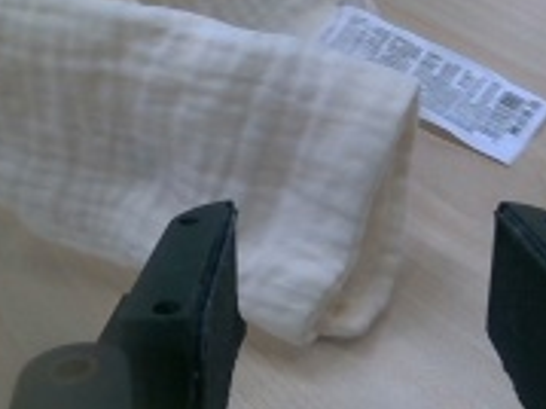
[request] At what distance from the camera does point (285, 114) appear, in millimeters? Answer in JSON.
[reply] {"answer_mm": 167}
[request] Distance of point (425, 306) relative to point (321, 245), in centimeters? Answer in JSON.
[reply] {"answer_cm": 3.3}
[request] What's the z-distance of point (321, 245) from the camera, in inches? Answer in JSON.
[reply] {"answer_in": 6.8}
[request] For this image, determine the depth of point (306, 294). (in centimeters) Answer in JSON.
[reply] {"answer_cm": 17.1}
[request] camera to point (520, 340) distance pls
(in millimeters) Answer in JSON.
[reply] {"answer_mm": 85}
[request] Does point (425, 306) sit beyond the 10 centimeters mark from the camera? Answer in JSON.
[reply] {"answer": true}
